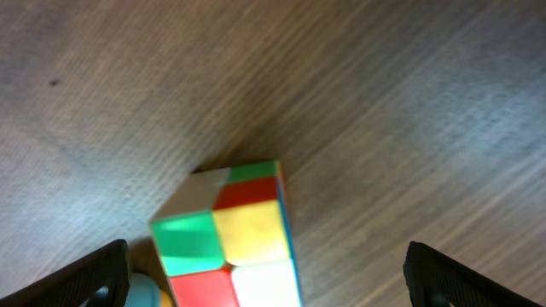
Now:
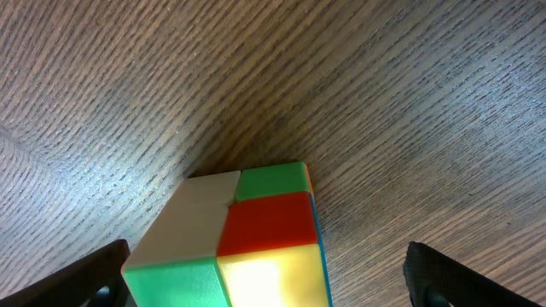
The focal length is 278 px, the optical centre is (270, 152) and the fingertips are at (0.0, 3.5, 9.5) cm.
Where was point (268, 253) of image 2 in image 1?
[246, 206]
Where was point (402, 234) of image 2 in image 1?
[356, 218]
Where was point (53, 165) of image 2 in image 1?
[86, 166]
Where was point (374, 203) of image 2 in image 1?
[334, 193]
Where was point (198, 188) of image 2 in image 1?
[199, 178]
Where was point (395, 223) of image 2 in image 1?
[351, 209]
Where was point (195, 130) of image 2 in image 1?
[197, 137]
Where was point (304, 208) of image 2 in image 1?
[272, 183]
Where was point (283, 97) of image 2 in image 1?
[261, 113]
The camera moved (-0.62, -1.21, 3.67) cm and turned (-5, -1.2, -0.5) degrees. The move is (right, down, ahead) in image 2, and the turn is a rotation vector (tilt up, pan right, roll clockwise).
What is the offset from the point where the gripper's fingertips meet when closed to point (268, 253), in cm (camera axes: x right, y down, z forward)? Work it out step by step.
In image 1: (246, 206)
Lens distortion: small
Corrected for the turn = (246, 206) rotated by (5, 1.2, 0.5) degrees = (252, 181)
Disparity in y = 181 - 253 = -72 px
Pixels from centre = 181 - 152 = 29 px
Depth = (focal length * move down - pixels from centre * move ahead) / disparity = (278 * (-1.21) - 29 * 3.67) / (-72) = (-336.38 - 106.43) / (-72) = -442.81 / (-72) = 6.2 cm
Right of the camera = (x - centre x) * depth / focal length = (268 - 270) * 6.2 / 278 = 0.0 cm
Down from the camera = (y - centre y) * depth / focal length = (253 - 152) * 6.2 / 278 = 2.3 cm
Offset = (right, down, depth) - fingertips = (0.0, 2.3, 6.2) - (0.0, 3.5, 9.5) = (0.0, -1.2, -3.3) cm
If I closed now, would that point be between the fingertips? no
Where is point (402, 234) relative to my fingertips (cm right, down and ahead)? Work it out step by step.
In image 1: (356, 218)
Lens distortion: small
Corrected for the turn = (356, 218) rotated by (5, 1.2, 0.5) degrees = (360, 194)
Disparity in x = 360 - 402 = -42 px
Pixels from centre = 360 - 270 = 90 px
Depth = (focal length * move right - pixels from centre * move ahead) / disparity = (278 * (-0.62) - 90 * 3.67) / (-42) = (-172.36 - 330.3) / (-42) = -502.66 / (-42) = 12.0 cm
Right of the camera = (x - centre x) * depth / focal length = (402 - 270) * 12.0 / 278 = 5.7 cm
Down from the camera = (y - centre y) * depth / focal length = (234 - 152) * 12.0 / 278 = 3.5 cm
Offset = (right, down, depth) - fingertips = (5.7, 3.5, 12.0) - (0.0, 3.5, 9.5) = (5.7, 0.0, 2.5) cm
If I closed now, would that point be between the fingertips? no
